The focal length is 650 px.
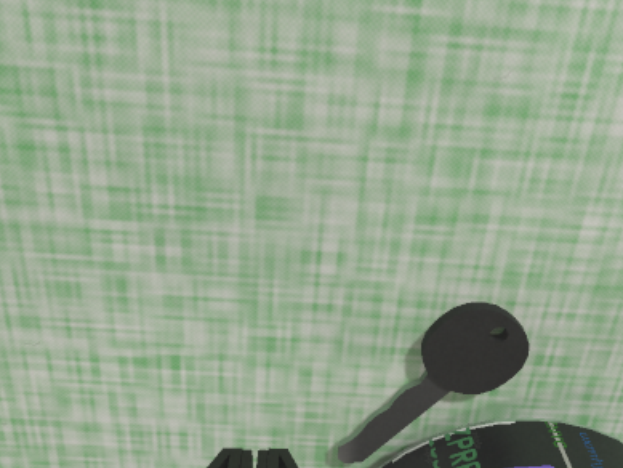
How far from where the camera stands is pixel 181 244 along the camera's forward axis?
13.2cm

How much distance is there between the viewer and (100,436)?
0.157 metres

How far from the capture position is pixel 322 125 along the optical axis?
0.393 feet

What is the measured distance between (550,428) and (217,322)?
0.078 metres

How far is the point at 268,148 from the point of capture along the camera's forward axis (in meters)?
0.122

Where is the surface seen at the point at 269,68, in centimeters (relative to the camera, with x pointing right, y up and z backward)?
(-0.7, 2.9, -11.5)

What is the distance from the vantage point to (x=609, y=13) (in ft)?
0.360

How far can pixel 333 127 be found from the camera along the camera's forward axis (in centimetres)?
12.0

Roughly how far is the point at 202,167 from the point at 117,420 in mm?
68

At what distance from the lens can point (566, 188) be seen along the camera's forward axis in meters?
0.125

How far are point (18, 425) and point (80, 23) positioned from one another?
0.096m

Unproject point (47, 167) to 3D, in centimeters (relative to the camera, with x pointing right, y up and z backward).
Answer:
(-5.0, 1.3, -12.5)

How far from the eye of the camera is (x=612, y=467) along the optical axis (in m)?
0.138

